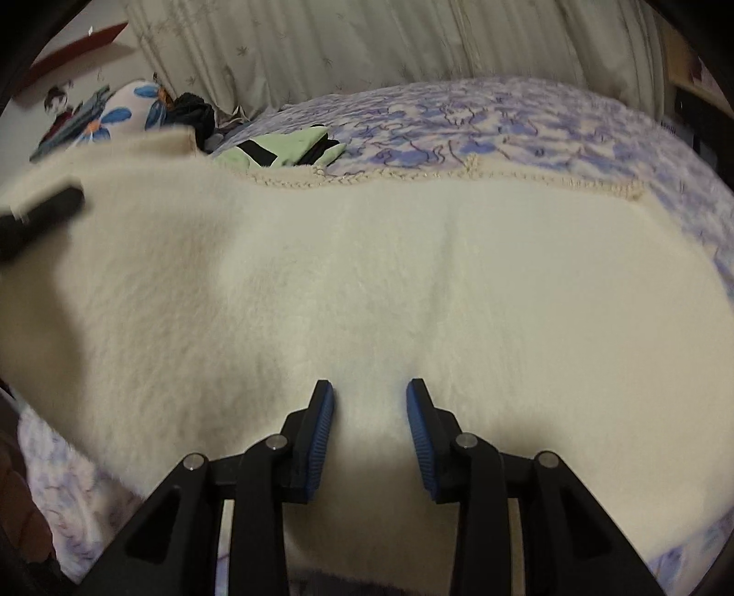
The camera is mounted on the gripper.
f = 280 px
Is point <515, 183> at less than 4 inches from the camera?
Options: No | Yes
No

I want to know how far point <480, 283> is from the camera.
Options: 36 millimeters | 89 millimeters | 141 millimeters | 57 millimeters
141 millimeters

